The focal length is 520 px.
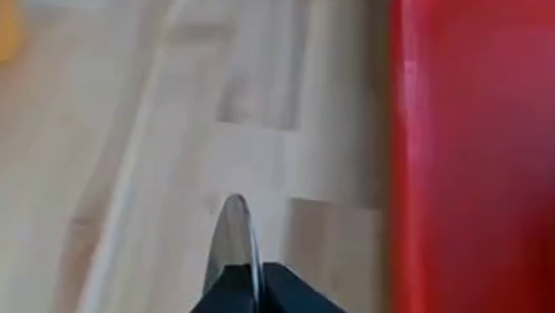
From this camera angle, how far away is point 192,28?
321mm

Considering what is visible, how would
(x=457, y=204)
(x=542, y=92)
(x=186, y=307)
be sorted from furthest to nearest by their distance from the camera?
(x=542, y=92) > (x=457, y=204) > (x=186, y=307)

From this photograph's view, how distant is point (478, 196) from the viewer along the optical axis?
0.268 metres

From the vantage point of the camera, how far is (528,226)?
0.263 m

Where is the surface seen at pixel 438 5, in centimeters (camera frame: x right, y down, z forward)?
(9.5, -9.0, 34.0)

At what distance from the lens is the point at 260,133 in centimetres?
28.3

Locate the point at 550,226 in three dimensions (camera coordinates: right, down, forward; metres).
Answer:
(0.128, 0.034, 0.264)

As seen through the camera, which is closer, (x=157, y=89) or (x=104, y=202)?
(x=104, y=202)

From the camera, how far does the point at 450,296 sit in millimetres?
240

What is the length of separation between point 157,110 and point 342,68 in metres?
0.108

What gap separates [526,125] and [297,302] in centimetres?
24.8

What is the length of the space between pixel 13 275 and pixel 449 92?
9.63 inches

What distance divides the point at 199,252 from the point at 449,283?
0.373 feet

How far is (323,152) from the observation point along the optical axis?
0.914 ft

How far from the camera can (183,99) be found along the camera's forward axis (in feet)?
0.956

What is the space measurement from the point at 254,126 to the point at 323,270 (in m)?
0.087

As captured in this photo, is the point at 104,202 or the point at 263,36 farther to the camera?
the point at 263,36

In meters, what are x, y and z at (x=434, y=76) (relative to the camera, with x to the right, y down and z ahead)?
(0.085, -0.043, 0.308)

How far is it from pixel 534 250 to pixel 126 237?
0.190 m

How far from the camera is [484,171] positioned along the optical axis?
277 millimetres

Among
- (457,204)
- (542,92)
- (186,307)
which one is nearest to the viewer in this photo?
(186,307)

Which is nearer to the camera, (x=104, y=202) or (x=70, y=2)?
(x=104, y=202)

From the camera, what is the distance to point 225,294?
86mm
